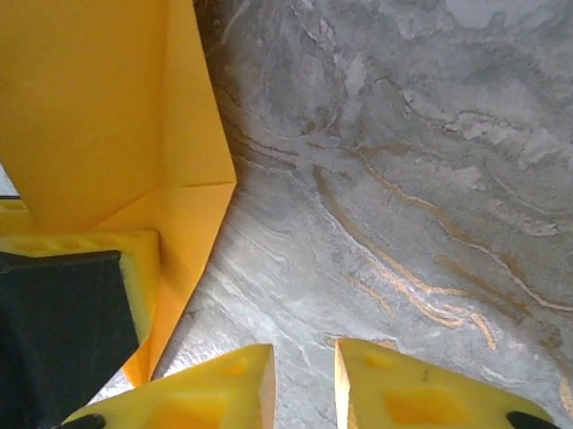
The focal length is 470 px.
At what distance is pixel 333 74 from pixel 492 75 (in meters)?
0.040

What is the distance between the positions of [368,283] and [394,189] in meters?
0.027

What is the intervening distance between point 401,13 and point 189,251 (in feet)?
0.358

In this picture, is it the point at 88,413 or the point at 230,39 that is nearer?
the point at 88,413

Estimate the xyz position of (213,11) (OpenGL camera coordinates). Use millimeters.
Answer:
(-22, 62, -141)

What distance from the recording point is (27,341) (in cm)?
13.1

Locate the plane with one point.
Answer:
(69, 52)

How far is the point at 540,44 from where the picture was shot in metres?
0.084

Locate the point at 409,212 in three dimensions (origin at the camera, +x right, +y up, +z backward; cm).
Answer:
(2.9, 0.1, -11.1)

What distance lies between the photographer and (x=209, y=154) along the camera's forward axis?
0.493 ft

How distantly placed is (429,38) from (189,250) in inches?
4.34

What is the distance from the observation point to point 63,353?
141 mm

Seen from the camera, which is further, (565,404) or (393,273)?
(393,273)

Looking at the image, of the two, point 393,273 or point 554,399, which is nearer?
point 554,399

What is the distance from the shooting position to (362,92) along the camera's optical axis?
11.2 centimetres

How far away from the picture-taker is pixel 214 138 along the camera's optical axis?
147 mm

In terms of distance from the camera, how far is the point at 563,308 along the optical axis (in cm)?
9.2

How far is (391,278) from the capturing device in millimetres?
119
